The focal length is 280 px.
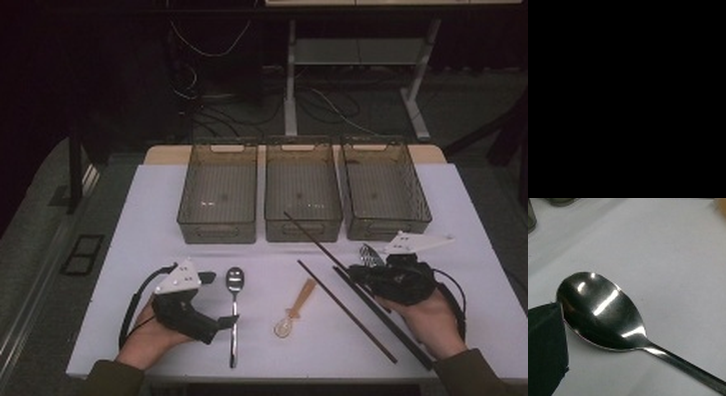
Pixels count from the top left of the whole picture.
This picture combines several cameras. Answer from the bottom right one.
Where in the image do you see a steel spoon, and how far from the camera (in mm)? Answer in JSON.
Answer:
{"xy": [604, 313], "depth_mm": 147}

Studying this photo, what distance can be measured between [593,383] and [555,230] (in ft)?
0.39

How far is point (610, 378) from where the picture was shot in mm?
139

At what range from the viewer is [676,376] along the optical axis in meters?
0.14

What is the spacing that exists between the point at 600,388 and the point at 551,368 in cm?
6.0

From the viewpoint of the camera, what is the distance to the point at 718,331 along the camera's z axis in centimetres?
15.2

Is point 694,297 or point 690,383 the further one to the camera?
point 694,297

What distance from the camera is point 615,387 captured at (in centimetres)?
13.6

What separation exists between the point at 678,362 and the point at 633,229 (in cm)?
11.1

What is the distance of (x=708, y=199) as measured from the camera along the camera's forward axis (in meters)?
0.23

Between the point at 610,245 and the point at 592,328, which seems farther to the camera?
the point at 610,245

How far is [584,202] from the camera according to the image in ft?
0.76

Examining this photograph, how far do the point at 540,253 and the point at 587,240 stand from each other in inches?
1.25

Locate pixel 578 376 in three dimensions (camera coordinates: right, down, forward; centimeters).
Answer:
(-2.3, 3.8, 14.1)

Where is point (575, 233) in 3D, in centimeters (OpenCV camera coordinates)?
(-3.5, -4.6, 20.7)

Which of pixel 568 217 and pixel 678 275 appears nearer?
pixel 678 275

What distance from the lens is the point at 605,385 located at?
0.449ft

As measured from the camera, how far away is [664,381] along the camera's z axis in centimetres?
13.7
